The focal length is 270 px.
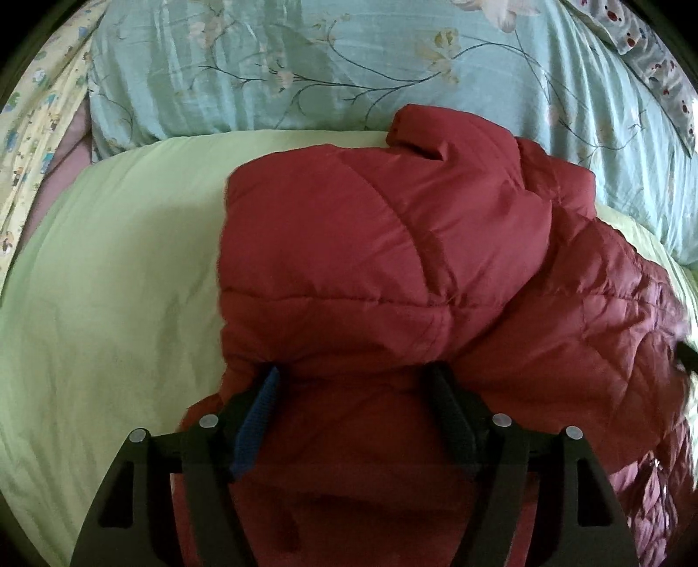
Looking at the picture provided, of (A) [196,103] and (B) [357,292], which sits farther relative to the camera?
(A) [196,103]

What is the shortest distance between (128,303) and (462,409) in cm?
23.0

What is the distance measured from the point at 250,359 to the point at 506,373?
10.9 cm

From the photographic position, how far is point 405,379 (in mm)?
108

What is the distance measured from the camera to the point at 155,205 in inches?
8.88

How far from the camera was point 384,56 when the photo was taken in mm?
226

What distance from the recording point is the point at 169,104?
0.25 m

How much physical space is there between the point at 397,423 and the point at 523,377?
6.0 centimetres

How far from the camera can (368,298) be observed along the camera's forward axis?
10.3 centimetres

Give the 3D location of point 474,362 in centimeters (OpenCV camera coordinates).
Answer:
(5.6, 3.2, 10.9)

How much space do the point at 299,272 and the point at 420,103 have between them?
11.86 inches

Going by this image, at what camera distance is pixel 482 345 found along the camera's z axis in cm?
11.3

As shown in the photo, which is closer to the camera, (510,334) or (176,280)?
(510,334)

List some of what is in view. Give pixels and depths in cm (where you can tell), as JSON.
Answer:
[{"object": "floral quilt", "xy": [306, 65], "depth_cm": 22.6}, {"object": "puffer jacket", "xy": [384, 261]}, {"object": "green bedsheet", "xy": [109, 283]}]

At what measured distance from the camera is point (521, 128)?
0.803 feet

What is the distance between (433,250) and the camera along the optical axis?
0.11 metres

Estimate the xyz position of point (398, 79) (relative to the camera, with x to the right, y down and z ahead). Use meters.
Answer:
(0.059, -0.251, 0.250)

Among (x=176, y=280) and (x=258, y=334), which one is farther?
(x=176, y=280)
